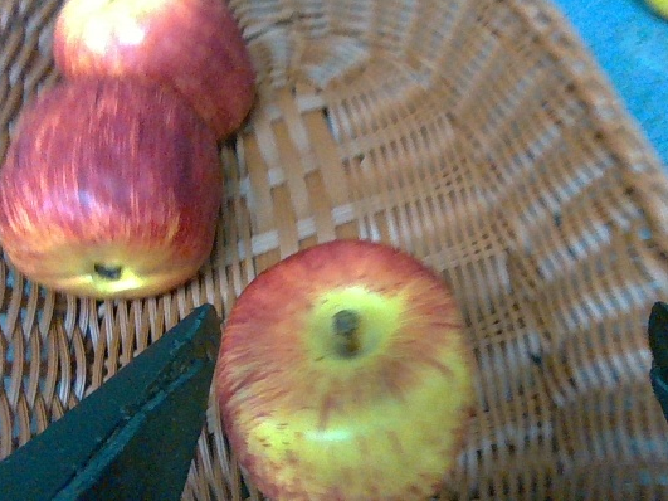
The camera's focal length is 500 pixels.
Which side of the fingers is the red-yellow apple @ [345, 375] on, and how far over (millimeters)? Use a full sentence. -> To line the gripper up with the red-yellow apple @ [345, 375], it needs to move 17 mm to the left.
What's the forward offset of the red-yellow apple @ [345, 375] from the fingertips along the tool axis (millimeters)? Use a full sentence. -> The axial distance from the jaws to the red-yellow apple @ [345, 375] is 7 mm.
